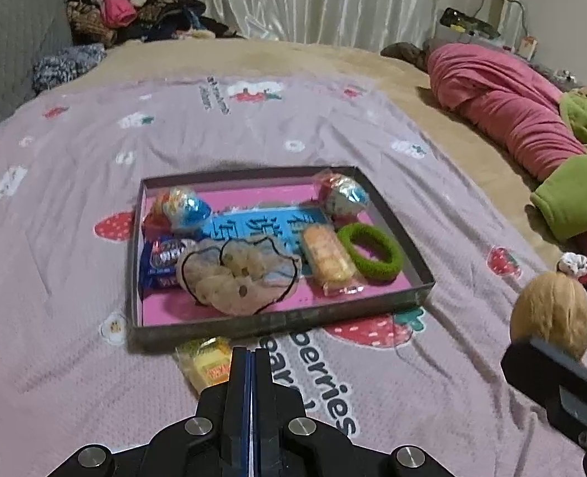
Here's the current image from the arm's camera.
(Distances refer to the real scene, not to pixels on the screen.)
distance from the spot at pixel (282, 83) to the spot at pixel (195, 308) ... 70 centimetres
the spot at pixel (458, 201) distance to camera ... 53 centimetres
the pink strawberry-print sheet at (38, 249) distance from lens ... 32 centimetres
the pink strawberry-print sheet at (38, 249)–the spot at pixel (458, 201) distance ... 62 centimetres
farther from viewpoint the spot at pixel (282, 83) vs the spot at pixel (496, 305) ... the spot at pixel (282, 83)
the spot at pixel (21, 136) distance from lens ... 51 centimetres
